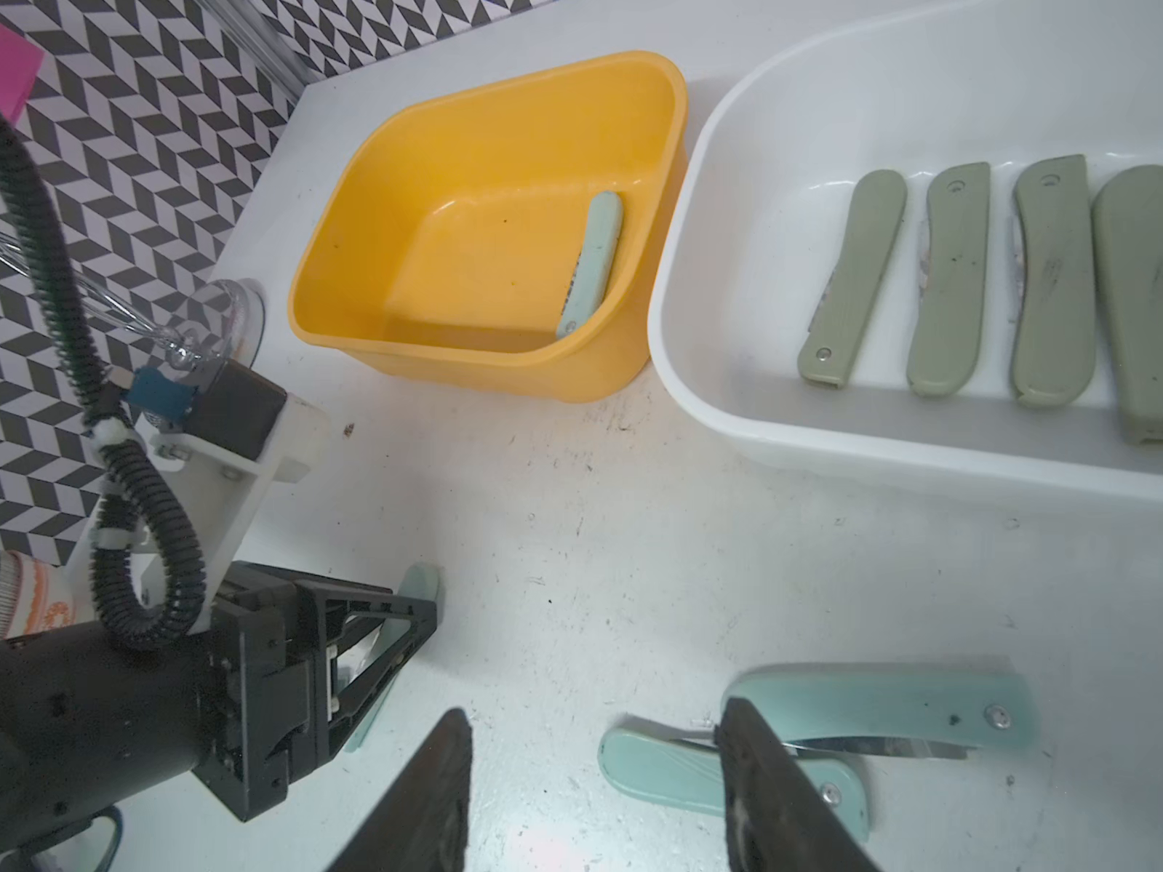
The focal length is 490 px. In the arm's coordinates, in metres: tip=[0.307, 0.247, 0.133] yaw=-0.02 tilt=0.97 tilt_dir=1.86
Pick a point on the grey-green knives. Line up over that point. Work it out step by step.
Grey-green knives: at (948, 278)
Where the gripper would land: (693, 714)
Gap right in the picture: about 0.124 m
Gap up in the picture: about 0.155 m
Picture right, in the arm's axes = (cos(yaw), sin(yaw)) = (cos(-0.02), sin(-0.02)) = (1.000, -0.020)
Picture up, in the arm's axes = (-sin(yaw), cos(yaw)) = (0.020, 1.000)
Move = gap right * picture right + gap up * picture up = 0.124 * (1.000, -0.020) + 0.155 * (0.020, 1.000) = (0.127, 0.153) m
Target = tip + move = (0.307, 0.247) + (0.127, 0.153) = (0.434, 0.400) m
Length of the move = sqrt(0.127^2 + 0.153^2) = 0.199 m
Lined up to begin with (within 0.02 m)? 0.199 >= 0.02, so no
